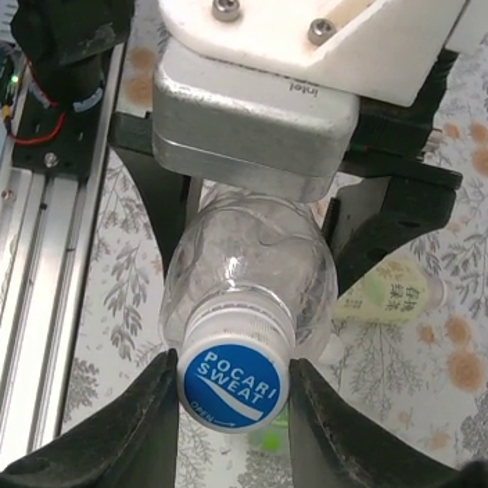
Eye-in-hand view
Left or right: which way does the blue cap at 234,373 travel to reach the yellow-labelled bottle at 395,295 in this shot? right
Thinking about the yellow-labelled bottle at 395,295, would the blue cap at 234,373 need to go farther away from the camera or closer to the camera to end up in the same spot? farther
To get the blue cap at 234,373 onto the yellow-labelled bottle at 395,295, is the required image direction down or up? up
